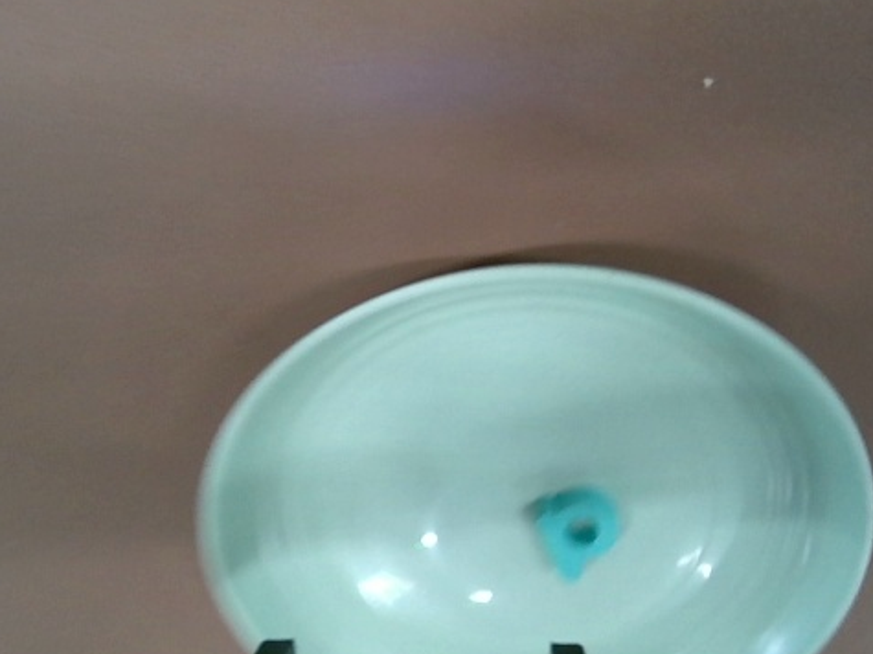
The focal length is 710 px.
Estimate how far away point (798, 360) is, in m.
0.182
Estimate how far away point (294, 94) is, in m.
0.171
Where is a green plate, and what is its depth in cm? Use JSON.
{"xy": [342, 438], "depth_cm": 21.9}
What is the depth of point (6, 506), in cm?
25.1
